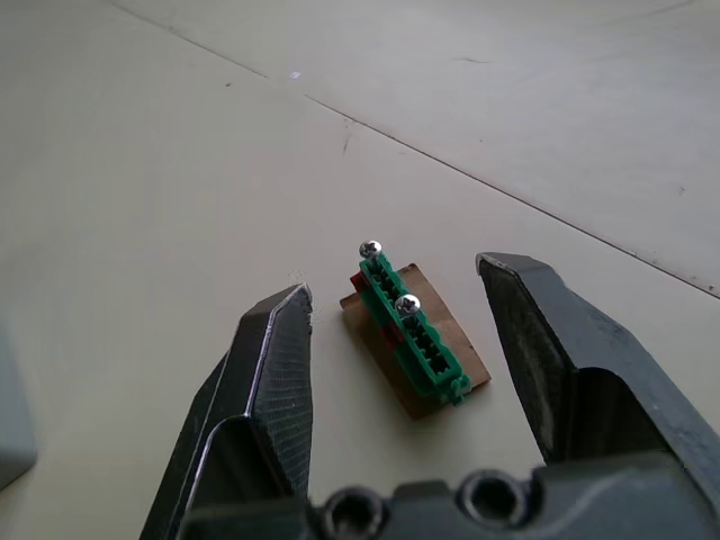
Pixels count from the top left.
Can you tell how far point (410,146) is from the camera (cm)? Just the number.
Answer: 17.4
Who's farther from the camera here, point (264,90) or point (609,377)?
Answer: point (264,90)
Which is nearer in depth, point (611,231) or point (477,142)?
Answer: point (611,231)
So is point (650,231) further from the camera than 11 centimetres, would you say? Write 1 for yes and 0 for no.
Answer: 1
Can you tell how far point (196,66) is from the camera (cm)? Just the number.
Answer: 23.0
